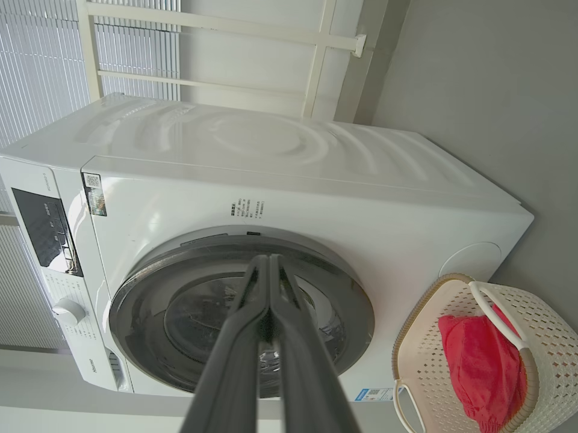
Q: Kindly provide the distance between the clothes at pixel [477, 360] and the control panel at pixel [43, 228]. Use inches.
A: 29.5 inches
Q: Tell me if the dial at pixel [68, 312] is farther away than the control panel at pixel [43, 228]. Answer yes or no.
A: yes
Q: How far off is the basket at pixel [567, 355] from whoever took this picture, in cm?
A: 38.6 centimeters
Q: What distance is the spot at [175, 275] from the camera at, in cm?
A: 44.6 centimeters
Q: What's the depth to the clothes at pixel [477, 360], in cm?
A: 48.8 centimeters
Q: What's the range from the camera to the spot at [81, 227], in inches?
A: 17.0 inches
